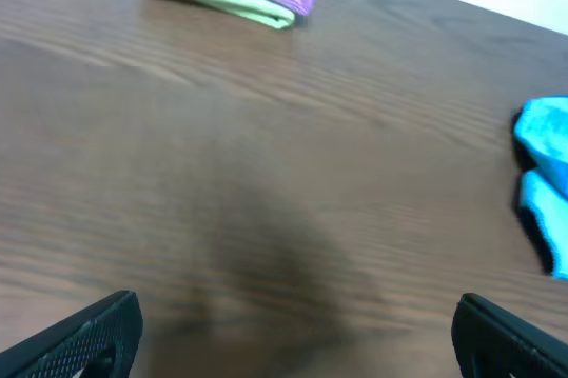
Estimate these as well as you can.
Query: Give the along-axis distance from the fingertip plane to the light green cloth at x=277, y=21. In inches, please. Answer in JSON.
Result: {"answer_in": 12.9}
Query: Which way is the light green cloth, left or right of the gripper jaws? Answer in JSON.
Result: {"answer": "left"}
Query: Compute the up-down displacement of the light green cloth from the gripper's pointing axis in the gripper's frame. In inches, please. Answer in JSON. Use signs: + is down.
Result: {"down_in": -2.9}
